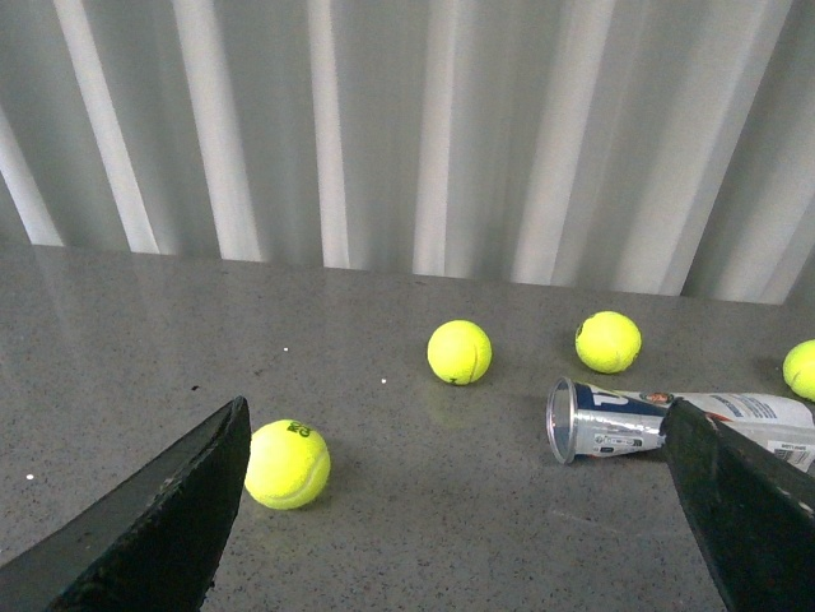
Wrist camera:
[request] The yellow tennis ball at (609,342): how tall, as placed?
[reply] 0.060 m.
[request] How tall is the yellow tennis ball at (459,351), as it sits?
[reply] 0.061 m.
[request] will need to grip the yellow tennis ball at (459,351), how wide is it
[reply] 0.064 m.
